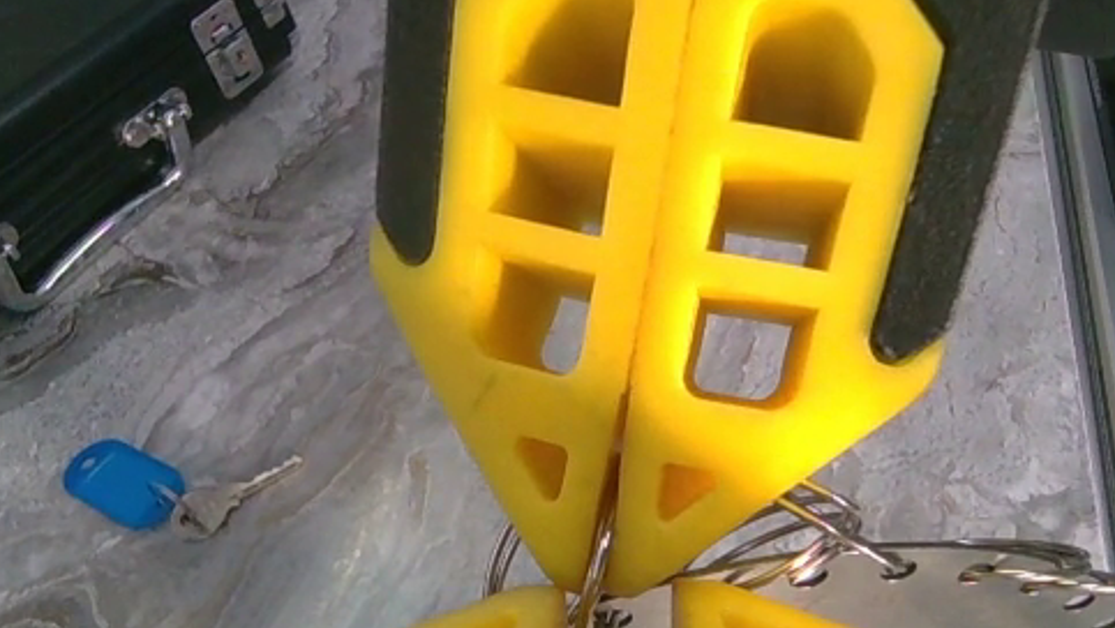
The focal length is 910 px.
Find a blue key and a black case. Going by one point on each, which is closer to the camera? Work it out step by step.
Blue key: pixel (116, 476), depth: about 29.0 cm
Black case: pixel (28, 58), depth: about 37.0 cm
Depths: 29.0 < 37.0
Closer to the camera: blue key
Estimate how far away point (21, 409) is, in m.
0.324
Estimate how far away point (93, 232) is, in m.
0.378
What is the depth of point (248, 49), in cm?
42.9
